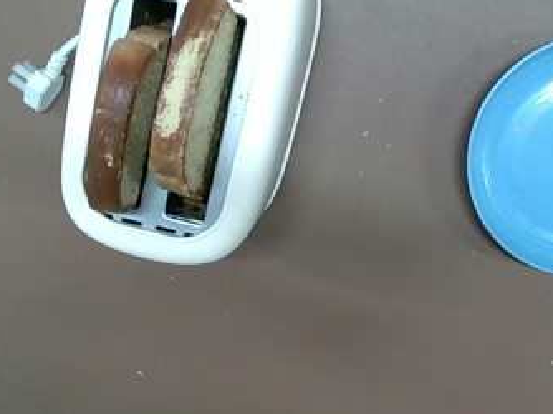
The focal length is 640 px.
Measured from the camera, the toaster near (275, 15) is 0.373m away.
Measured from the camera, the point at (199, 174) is 0.387m away.
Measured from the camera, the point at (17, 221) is 0.585m away.
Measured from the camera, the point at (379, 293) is 0.569m away.
